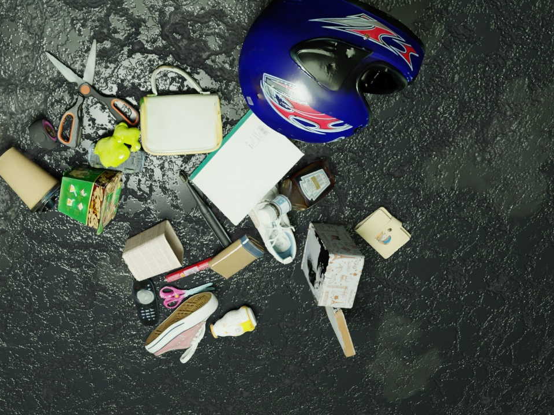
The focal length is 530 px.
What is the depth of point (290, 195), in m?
1.087
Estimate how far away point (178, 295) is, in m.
1.274
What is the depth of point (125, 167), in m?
1.102
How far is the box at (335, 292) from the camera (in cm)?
119.5
